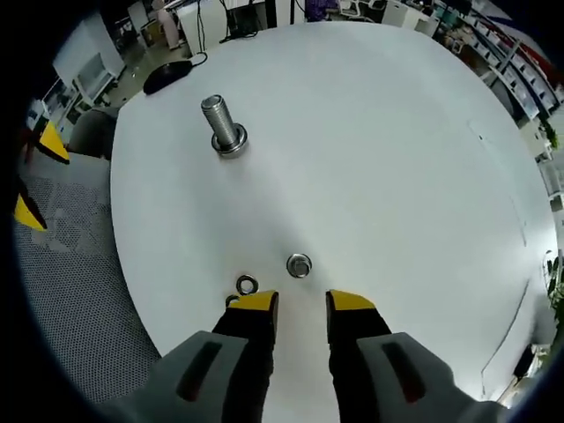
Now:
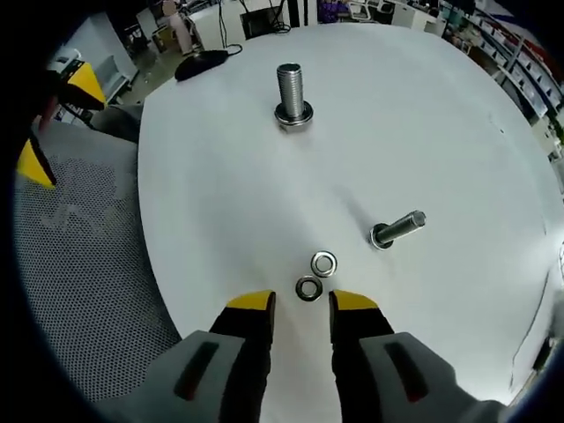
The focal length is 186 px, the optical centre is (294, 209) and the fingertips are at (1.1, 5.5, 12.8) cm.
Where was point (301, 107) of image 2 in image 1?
[234, 134]
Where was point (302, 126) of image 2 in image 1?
[237, 152]
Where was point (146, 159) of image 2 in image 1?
[118, 178]
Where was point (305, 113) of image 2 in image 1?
[238, 139]
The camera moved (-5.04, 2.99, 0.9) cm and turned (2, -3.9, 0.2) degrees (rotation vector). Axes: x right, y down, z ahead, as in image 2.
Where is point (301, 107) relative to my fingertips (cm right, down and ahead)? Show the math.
Match in image 1: (234, 134)
Lens distortion: too large to triangulate
Depth by eye ≈ 15.0 cm
Right of the camera ≈ 0.7 cm
Down from the camera ≈ -9.3 cm
Offset = (right, down, depth) - fingertips = (0.7, -9.3, 15.0) - (1.1, 5.5, 12.8) = (-0.4, -14.8, 2.2) cm
Would closing now pinch that exact spot? no
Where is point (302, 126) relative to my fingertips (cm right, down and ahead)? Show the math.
Match in image 1: (237, 152)
Lens distortion: too large to triangulate
Depth by eye ≈ 16.4 cm
Right of the camera ≈ 0.8 cm
Down from the camera ≈ -7.9 cm
Offset = (right, down, depth) - fingertips = (0.8, -7.9, 16.4) - (1.1, 5.5, 12.8) = (-0.3, -13.4, 3.6) cm
Would closing now pinch that exact spot? no
